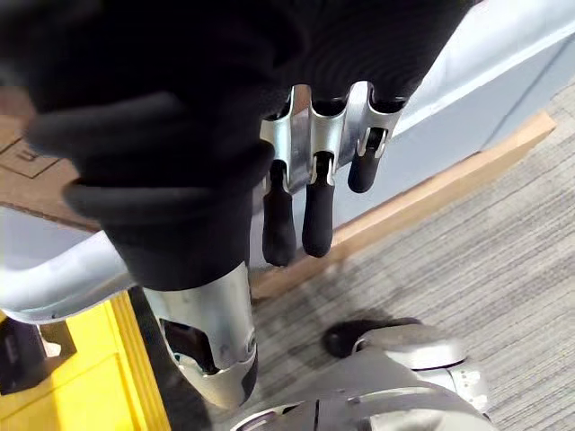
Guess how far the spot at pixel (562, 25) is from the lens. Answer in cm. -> 12.4 cm
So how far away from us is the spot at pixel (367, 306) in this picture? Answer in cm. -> 56.0 cm
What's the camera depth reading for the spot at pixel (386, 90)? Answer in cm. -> 8.3 cm
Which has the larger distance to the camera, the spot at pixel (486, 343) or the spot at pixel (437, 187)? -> the spot at pixel (486, 343)
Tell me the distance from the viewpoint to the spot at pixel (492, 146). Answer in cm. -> 41.0 cm
